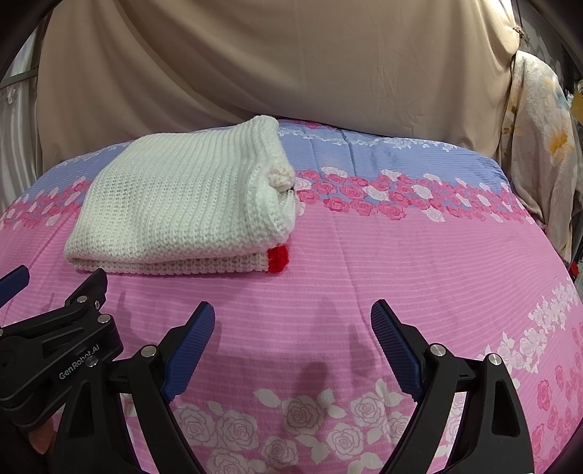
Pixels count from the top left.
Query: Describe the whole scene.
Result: A folded cream knitted item with a bit of red at its edge rests on a pink and blue floral cover. Beige fabric hangs behind it, and a patterned pale cloth drapes at the right. Black gripper parts with dark blue pads reach in from the left and bottom.
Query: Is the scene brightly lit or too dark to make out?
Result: Brightly lit and clear.
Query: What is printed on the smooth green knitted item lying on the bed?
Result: It's cream and ribbed, with no visible print.
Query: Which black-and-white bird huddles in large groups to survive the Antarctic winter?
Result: The emperor penguin huddles in large groups to stay warm.
Query: Find the depth of the garment at (175,208). Report lengths in m. A rough figure will do.
Result: 0.15 meters
Query: distance camera the sheet at (419,255)
Report lengths in m. A rough figure will do.
Result: 0.20 meters
